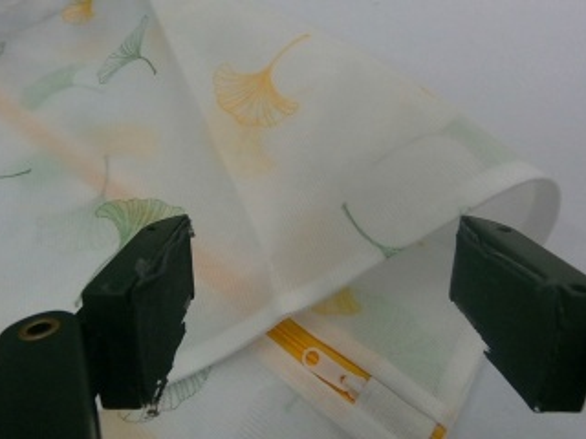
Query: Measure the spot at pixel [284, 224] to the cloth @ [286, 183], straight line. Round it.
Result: I get 2 centimetres.
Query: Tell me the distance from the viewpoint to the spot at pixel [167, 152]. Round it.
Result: The spot at pixel [167, 152] sits about 22 centimetres away.
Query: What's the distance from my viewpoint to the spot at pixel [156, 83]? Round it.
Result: 25 centimetres or so.
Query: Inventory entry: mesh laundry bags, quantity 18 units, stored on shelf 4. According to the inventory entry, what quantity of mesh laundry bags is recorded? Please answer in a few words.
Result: 18 units
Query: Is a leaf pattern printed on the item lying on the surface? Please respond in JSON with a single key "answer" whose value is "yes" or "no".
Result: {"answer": "yes"}
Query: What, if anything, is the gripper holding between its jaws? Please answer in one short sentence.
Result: The gripper does not appear to be holding anything, as its jaws are open.
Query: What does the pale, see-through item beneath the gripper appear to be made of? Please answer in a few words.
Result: Thin, sheer fabric or mesh
